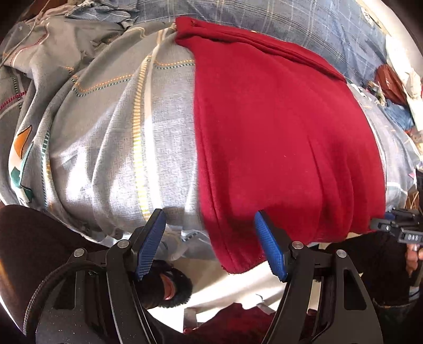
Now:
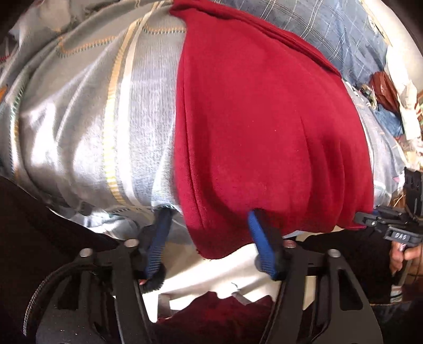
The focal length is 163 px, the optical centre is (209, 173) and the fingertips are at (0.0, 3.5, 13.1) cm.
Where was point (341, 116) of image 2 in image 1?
[349, 123]
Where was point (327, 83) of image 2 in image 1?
[332, 93]
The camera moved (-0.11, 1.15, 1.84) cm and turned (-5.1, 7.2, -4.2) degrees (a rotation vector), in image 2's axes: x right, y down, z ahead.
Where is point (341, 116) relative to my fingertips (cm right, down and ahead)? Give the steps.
Match in image 1: (349, 123)
Lens distortion: too large to triangulate
Depth ≈ 13.6 cm
Right of the camera ≈ 15.6 cm
Down from the camera ≈ -6.7 cm
Offset = (right, down, depth) − fingertips = (15.6, -6.7, 13.6) − (0.0, 3.5, 13.1) = (15.6, -10.2, 0.5) cm
Between the fingers? no
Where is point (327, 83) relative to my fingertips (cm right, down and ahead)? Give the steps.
Match in image 1: (332, 93)
Lens distortion: too large to triangulate
Depth ≈ 17.8 cm
Right of the camera ≈ 18.8 cm
Down from the camera ≈ -14.3 cm
Offset = (right, down, depth) − fingertips = (18.8, -14.3, 17.8) − (0.0, 3.5, 13.1) = (18.8, -17.8, 4.7) cm
Between the fingers? no
